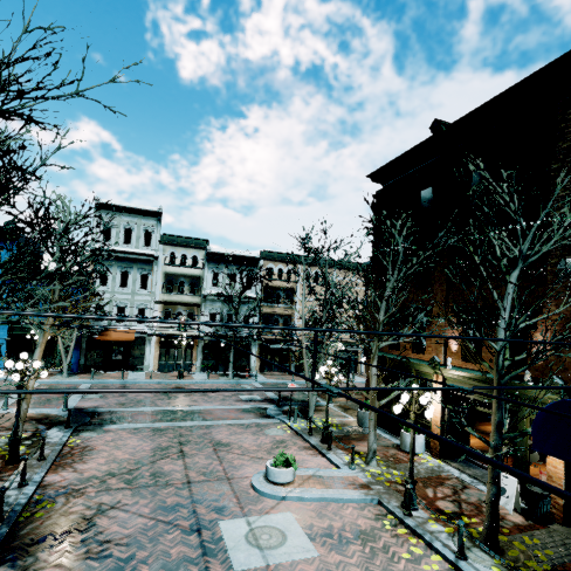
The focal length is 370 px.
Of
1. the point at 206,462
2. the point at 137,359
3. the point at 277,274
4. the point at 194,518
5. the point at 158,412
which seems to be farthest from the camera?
the point at 277,274

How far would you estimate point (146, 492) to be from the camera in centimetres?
1139

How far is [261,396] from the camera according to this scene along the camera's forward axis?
85.8 feet

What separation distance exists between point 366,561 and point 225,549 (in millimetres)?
3381

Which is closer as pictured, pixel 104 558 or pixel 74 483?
pixel 104 558

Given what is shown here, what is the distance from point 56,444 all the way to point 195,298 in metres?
20.7

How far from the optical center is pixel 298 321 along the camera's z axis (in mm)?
37821

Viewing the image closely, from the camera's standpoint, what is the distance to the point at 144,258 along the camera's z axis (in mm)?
33151

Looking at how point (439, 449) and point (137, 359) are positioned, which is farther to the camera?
point (137, 359)

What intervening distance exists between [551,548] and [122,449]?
14411mm

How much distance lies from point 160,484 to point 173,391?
1153 cm

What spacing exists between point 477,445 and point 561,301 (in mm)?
9383

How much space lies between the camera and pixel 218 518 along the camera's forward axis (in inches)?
396

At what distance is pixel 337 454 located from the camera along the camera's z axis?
49.5 feet

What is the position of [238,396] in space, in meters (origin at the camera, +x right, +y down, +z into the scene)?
(-3.27, 7.74, 25.71)

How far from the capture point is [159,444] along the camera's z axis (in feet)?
51.1

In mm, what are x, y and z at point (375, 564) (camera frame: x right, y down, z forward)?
(2093, 6561, 8439)

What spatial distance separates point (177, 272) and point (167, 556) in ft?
91.3

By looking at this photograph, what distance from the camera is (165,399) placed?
2347 centimetres

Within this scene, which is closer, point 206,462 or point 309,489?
point 309,489

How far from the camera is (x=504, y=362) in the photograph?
9453 millimetres

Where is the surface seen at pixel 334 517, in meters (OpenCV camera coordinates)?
(1.39, 6.69, 10.42)

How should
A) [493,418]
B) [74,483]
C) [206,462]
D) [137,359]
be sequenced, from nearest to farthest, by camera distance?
[493,418], [74,483], [206,462], [137,359]
